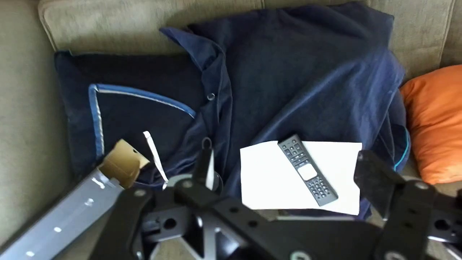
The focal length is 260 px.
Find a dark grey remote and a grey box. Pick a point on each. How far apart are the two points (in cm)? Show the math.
Dark grey remote: pixel (314, 187), depth: about 61.9 cm
Grey box: pixel (68, 216), depth: about 58.8 cm
Gap in the image plane: about 55.7 cm
Depth gap = 61.9 - 58.8 = 3.1 cm
Total distance = sqrt(gap in the image plane^2 + depth gap^2) = sqrt(55.7^2 + 3.1^2) = 55.8 cm
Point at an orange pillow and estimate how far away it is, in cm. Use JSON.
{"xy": [436, 122], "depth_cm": 74.5}
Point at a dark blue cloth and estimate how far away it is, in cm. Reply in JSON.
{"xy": [310, 82], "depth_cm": 59.2}
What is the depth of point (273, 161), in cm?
64.6
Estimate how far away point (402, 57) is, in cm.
81.1
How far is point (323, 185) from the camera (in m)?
0.61
